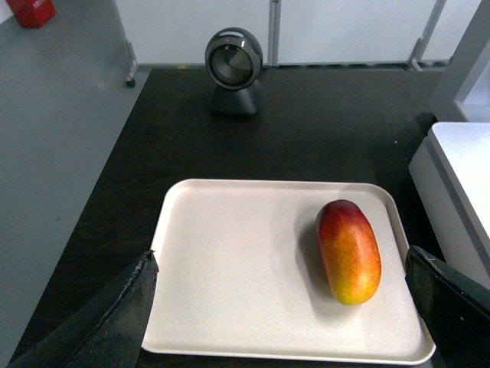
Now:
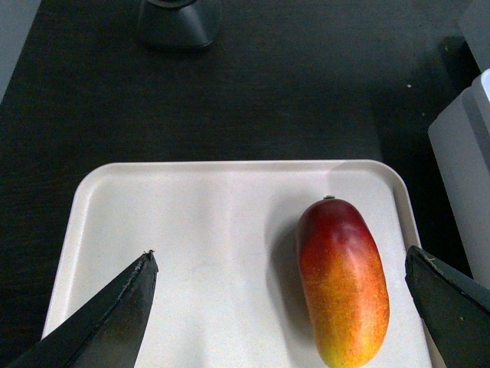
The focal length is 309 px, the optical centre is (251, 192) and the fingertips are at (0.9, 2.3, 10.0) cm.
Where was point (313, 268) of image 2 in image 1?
[328, 235]
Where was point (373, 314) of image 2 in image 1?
[368, 261]
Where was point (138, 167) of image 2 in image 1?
[207, 182]
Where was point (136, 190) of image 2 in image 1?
[205, 196]
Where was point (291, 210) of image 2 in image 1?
[312, 214]
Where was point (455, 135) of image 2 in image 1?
[423, 166]
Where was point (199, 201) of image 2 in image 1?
[248, 205]
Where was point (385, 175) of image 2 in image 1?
[379, 194]
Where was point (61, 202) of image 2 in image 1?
[153, 203]
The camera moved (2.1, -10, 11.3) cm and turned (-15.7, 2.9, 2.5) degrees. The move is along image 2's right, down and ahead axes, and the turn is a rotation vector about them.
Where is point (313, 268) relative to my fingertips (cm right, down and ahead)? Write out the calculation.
Same point in image 1: (328, 235)
Lens distortion: small
Without the rotation = (328, 235) rotated by (15.7, -2.9, -2.5) degrees = (312, 147)
Parallax in y = 147 - 268 = -121 px
Pixels from centre = 147 - 192 = -45 px
Depth = (focal length · move down - pixels from centre · move ahead) / parallax = (309 · (-10) - (-45) · 11.3) / (-121) = (-3090 - (-508.5)) / (-121) = -2581.5 / (-121) = 21.3 cm
Right of the camera = (x - centre x) · depth / focal length = (313 - 251) · 21.3 / 309 = 4.3 cm
Down from the camera = (y - centre y) · depth / focal length = (268 - 192) · 21.3 / 309 = 5.2 cm
From the fingertips = (right, down, depth) - fingertips = (4.3, 5.2, 21.3) - (0.9, 2.3, 10.0) = (3.4, 2.9, 11.3) cm
Between the fingers? no
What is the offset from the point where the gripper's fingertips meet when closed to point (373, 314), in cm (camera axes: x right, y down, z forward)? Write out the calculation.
Same point in image 1: (368, 261)
Lens distortion: small
Without the rotation = (368, 261) rotated by (15.7, -2.9, -2.5) degrees = (349, 170)
Parallax in y = 170 - 314 = -144 px
Pixels from centre = 170 - 192 = -22 px
Depth = (focal length · move down - pixels from centre · move ahead) / parallax = (309 · (-10) - (-22) · 11.3) / (-144) = (-3090 - (-248.6)) / (-144) = -2841.4 / (-144) = 19.7 cm
Right of the camera = (x - centre x) · depth / focal length = (373 - 251) · 19.7 / 309 = 7.8 cm
Down from the camera = (y - centre y) · depth / focal length = (314 - 192) · 19.7 / 309 = 7.8 cm
From the fingertips = (right, down, depth) - fingertips = (7.8, 7.8, 19.7) - (0.9, 2.3, 10.0) = (6.9, 5.5, 9.7) cm
Between the fingers? no
